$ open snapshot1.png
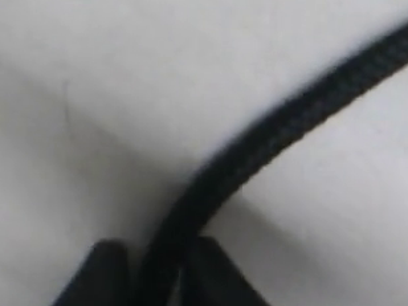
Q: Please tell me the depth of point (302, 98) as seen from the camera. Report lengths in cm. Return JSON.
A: {"result_cm": 11.1}
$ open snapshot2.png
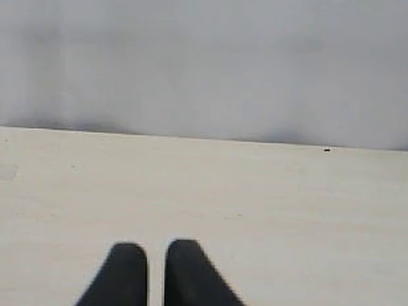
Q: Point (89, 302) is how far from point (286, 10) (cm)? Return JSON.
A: {"result_cm": 61.8}
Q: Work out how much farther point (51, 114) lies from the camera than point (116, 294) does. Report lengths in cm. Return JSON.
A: {"result_cm": 65.1}
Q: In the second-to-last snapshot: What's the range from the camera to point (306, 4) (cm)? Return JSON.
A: {"result_cm": 11.2}
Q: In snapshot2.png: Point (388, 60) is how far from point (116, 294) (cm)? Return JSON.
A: {"result_cm": 65.4}
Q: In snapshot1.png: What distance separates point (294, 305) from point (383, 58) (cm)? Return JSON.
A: {"result_cm": 4.7}
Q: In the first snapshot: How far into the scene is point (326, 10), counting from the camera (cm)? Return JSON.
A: {"result_cm": 11.2}
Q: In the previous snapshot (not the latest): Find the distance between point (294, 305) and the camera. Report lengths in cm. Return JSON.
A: {"result_cm": 12.2}
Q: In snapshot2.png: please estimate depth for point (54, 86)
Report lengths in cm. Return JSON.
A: {"result_cm": 72.5}
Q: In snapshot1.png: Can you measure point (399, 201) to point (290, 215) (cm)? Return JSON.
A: {"result_cm": 1.9}
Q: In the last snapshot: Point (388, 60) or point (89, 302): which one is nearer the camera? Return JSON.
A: {"result": "point (89, 302)"}
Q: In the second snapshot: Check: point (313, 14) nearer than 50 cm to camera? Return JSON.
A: {"result": false}
